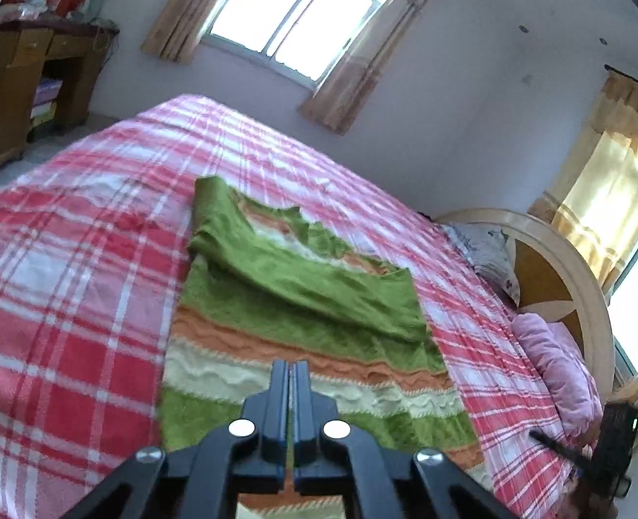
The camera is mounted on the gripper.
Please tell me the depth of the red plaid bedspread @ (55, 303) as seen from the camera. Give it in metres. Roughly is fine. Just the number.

0.15

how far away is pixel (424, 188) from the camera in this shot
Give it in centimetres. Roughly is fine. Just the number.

250

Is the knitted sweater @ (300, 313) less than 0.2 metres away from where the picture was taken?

No

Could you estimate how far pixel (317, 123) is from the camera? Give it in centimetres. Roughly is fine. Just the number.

205

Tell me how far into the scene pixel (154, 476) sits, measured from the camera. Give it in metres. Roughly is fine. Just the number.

0.05

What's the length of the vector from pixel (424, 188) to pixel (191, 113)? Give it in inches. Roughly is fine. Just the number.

86

